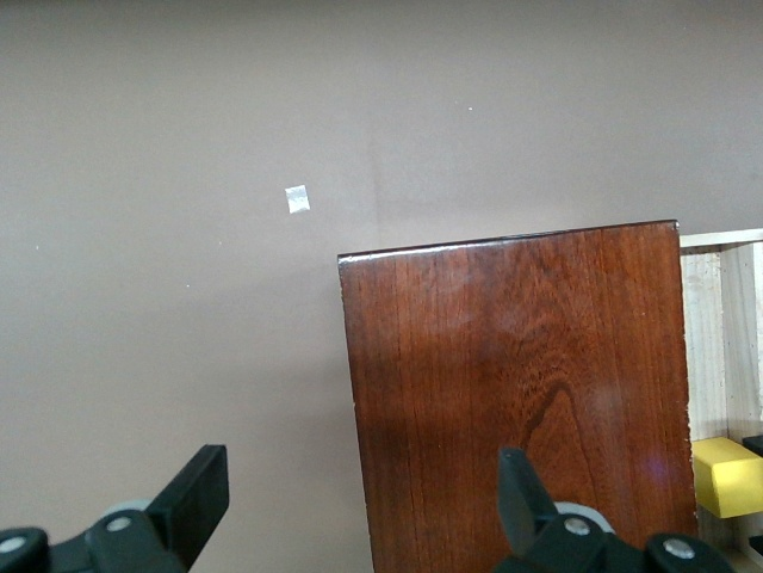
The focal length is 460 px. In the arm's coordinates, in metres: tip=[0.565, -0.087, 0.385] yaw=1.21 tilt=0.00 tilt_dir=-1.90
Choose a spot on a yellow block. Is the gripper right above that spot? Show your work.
Yellow block: at (727, 470)
Where the gripper would land: (372, 352)
Gap right in the image ≈ 0.311 m
Gap up in the image ≈ -0.124 m
Image right, in the arm's axes = (cos(yaw), sin(yaw)) = (cos(1.21), sin(1.21)) = (0.353, 0.936)
Image up, in the arm's axes = (-sin(yaw), cos(yaw)) = (-0.936, 0.353)
Move = gap right × image right + gap up × image up = 0.311 × (0.353, 0.936) + (-0.124) × (-0.936, 0.353) = (0.226, 0.247) m
Target = tip + move = (0.565, -0.087) + (0.226, 0.247) = (0.791, 0.160) m
Length of the move = √(0.226² + 0.247²) = 0.335 m
Lined up (within 0.02 m)? 0.335 ≥ 0.02, so no
